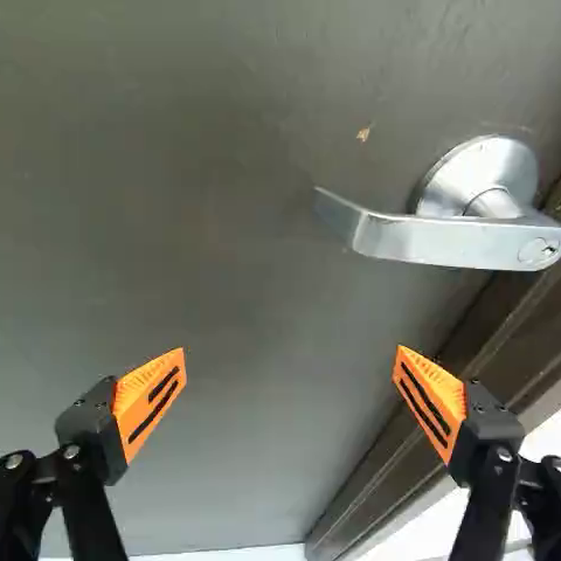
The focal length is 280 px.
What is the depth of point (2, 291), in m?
0.211
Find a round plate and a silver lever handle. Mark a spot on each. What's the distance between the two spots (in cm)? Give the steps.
Round plate: at (486, 163), depth ≈ 17.9 cm
Silver lever handle: at (473, 221), depth ≈ 13.9 cm
Difference in the image plane ≈ 6.0 cm
Depth difference = 17.9 - 13.9 = 4.0 cm
Straight-line distance = sqrt(difference in the image plane^2 + depth difference^2) = sqrt(6.0^2 + 4.0^2) = 7.2 cm
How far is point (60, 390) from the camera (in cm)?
28.7
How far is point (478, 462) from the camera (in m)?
0.108
